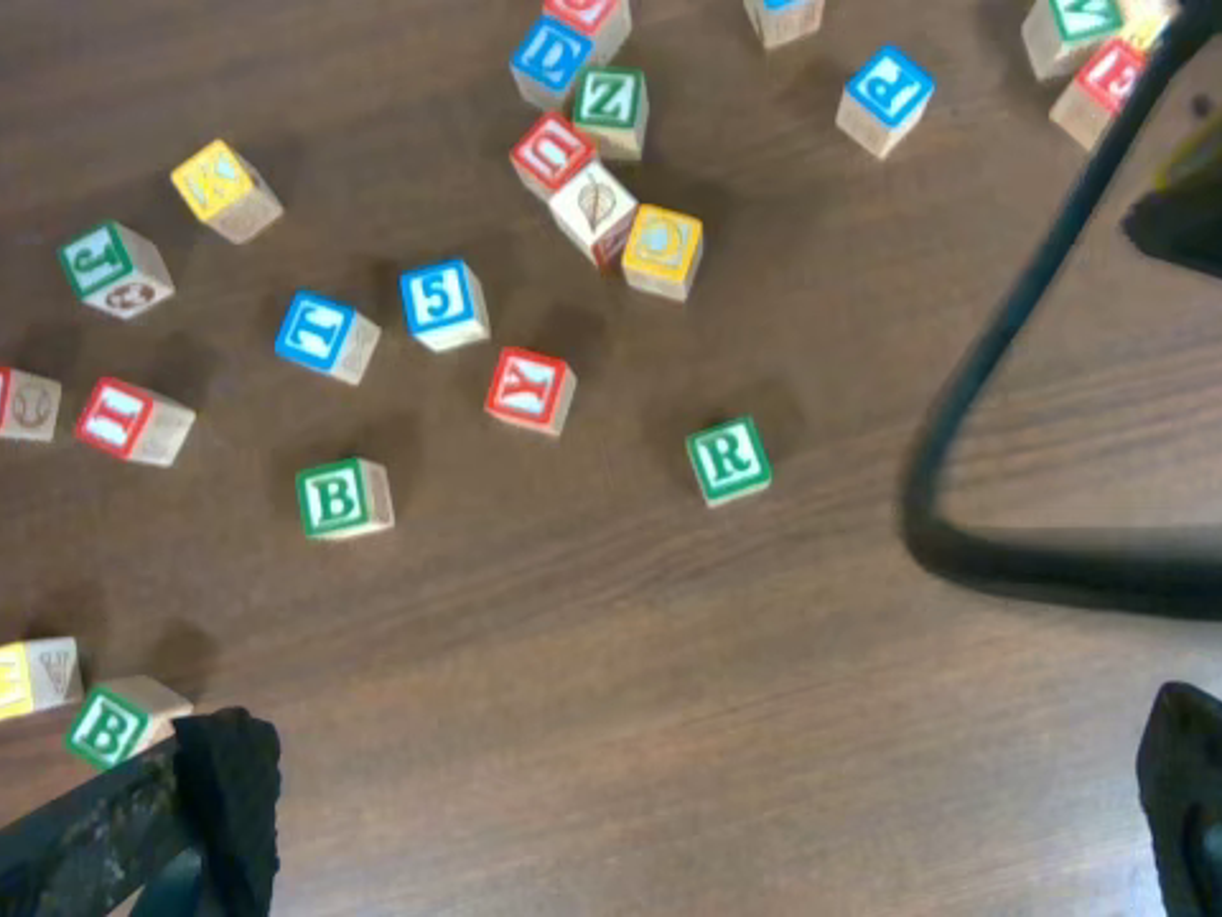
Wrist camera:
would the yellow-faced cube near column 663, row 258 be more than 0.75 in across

yes

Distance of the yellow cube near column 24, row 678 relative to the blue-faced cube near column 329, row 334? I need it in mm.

201 mm

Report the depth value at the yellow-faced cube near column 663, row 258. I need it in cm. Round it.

37 cm

